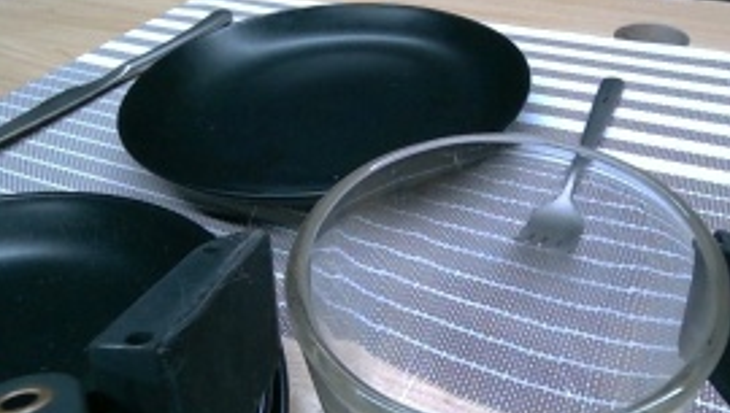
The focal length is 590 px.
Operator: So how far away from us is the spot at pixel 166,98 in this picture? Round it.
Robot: I'd say 0.34 m.
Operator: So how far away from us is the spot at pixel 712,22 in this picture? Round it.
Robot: I'd say 0.40 m.
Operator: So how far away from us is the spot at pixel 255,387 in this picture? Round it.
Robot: I'd say 0.09 m.
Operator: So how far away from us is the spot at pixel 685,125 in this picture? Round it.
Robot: I'd say 0.30 m.
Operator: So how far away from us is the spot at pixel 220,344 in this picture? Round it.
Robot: I'd say 0.08 m.
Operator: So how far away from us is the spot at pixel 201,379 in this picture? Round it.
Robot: I'd say 0.08 m.
